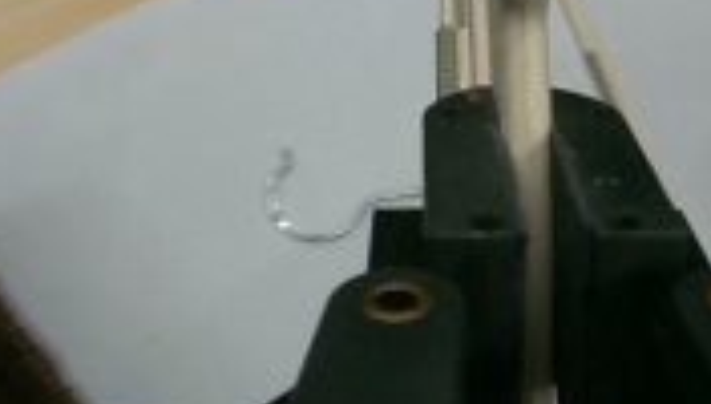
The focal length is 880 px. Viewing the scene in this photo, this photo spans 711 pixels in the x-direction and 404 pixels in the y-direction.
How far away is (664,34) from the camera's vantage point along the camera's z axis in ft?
1.721

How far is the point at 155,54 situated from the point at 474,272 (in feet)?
1.385

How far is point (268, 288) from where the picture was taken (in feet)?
1.368

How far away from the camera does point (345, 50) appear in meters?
0.489

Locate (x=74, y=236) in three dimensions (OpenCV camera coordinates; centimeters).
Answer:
(-12.7, 1.4, 41.9)

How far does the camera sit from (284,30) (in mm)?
492

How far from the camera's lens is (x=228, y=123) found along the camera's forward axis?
1.502ft

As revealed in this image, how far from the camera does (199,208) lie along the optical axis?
433 mm

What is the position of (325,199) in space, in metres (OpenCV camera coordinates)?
(-0.014, -0.002, 0.443)

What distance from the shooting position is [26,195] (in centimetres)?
42.6

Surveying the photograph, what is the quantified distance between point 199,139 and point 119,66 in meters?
0.062

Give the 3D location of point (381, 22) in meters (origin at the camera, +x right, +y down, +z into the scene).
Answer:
(0.016, -0.104, 0.502)

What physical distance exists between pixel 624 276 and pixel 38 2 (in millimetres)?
491

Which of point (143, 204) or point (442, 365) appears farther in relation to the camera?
point (143, 204)

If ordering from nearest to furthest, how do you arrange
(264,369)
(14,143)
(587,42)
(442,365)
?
(442,365), (264,369), (14,143), (587,42)

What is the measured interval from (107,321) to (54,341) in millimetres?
22

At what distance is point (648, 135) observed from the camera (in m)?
0.485

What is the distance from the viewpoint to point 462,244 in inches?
2.95

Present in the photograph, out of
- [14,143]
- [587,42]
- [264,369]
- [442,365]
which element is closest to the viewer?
[442,365]

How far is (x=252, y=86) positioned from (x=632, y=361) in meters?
0.409

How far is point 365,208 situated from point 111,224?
12.0cm

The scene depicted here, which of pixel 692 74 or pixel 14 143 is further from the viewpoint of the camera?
pixel 692 74

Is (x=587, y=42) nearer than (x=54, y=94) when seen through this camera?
No
